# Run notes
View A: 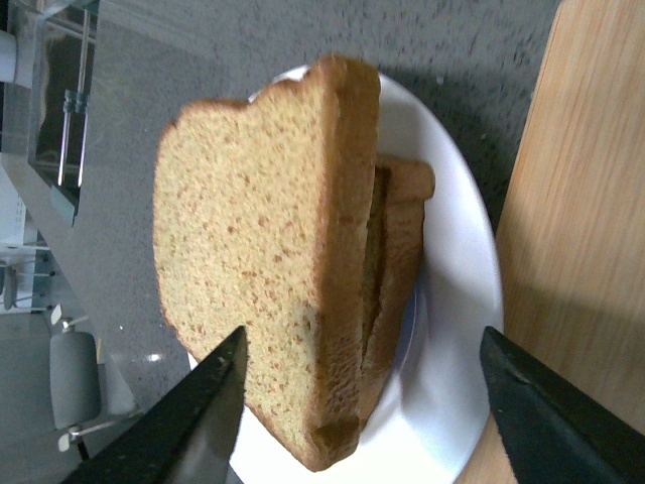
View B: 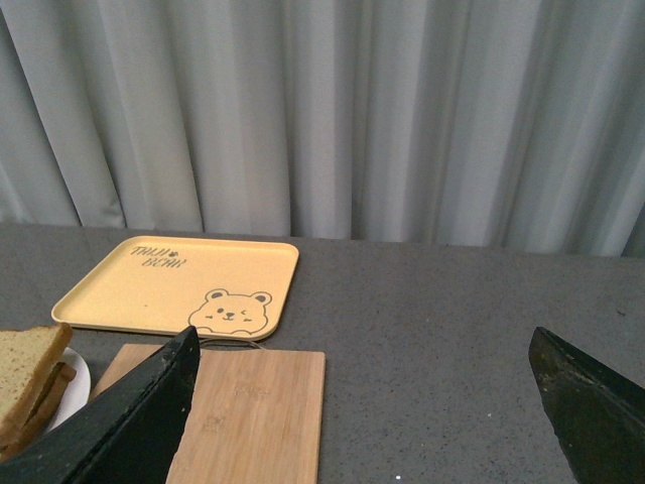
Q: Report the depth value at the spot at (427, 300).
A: 57.1 cm
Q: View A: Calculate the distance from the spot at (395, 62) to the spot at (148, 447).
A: 16.0 cm
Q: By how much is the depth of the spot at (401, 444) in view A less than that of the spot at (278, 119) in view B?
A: 49.6 cm
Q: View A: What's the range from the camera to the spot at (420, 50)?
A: 15.7 cm
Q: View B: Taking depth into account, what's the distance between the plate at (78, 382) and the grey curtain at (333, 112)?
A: 48.0 cm
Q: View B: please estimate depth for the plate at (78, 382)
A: 41.3 cm
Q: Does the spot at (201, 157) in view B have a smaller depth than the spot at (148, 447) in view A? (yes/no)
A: no
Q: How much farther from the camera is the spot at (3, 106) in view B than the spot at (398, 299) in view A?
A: 51.1 cm
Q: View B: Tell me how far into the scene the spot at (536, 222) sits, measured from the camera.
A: 69.3 cm
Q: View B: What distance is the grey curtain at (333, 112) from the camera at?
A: 61.0 cm
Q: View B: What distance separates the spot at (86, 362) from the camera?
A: 47.0 cm
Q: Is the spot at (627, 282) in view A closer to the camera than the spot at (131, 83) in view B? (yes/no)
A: yes
